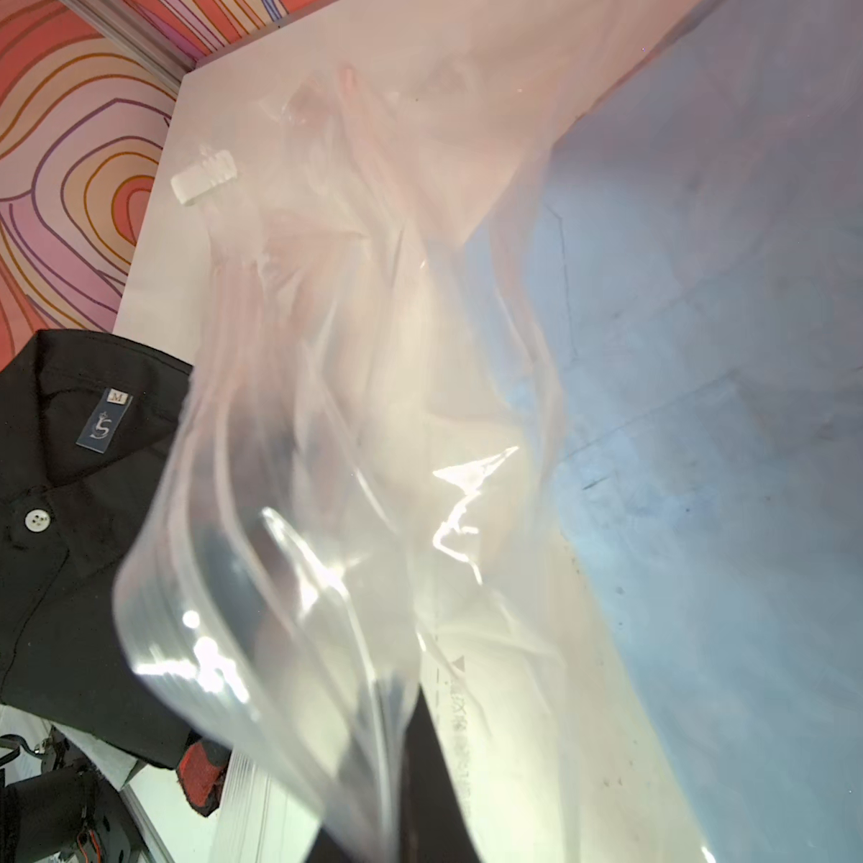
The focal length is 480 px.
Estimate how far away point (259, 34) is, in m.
0.552
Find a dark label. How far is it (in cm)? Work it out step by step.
Location: (105, 423)
Endpoints: (89, 449), (120, 390)
Span in the image = sqrt((120 - 89)^2 + (449 - 390)^2) = 67 px
True span ≈ 4.1 cm
Depth = focal length * true span / span in the image = 480 * 4.1 / 67 = 29.4 cm
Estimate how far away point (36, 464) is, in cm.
28.9
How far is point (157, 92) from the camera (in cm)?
68.0
